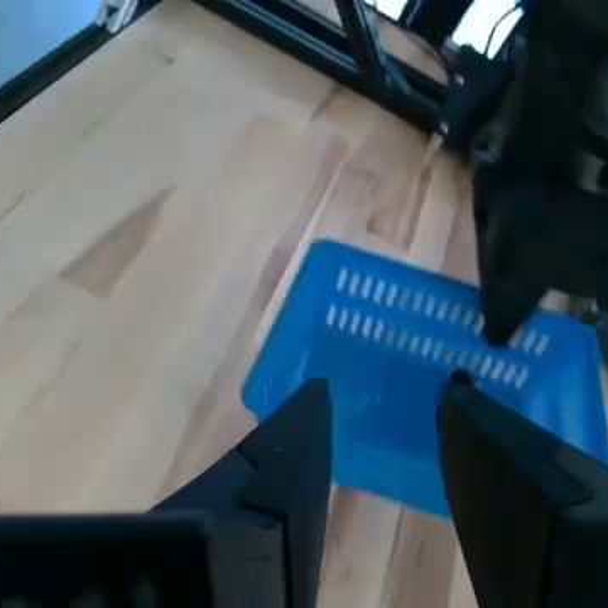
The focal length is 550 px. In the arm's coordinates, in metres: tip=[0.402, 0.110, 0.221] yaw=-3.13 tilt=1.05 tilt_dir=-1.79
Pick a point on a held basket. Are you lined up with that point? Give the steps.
Held basket: pixel (428, 372)
Going straight down, the gripper lands at: (189, 593)
Gap right in the image ≈ 0.093 m
Gap up in the image ≈ 0.097 m
Image right, in the arm's axes = (cos(yaw), sin(yaw)) = (cos(-3.13), sin(-3.13)) = (-1.000, -0.012)
Image up, in the arm's axes = (-sin(yaw), cos(yaw)) = (0.012, -1.000)
Move = gap right · image right + gap up · image up = 0.093 · (-1.000, -0.012) + 0.097 · (0.012, -1.000) = (-0.092, -0.098) m
New position = tip + move = (0.402, 0.110) + (-0.092, -0.098) = (0.310, 0.012) m
Length of the move = √((-0.092)² + (-0.098)²) = 0.134 m
Lined up (within 0.02 m)? 0.134 ≥ 0.02, so no
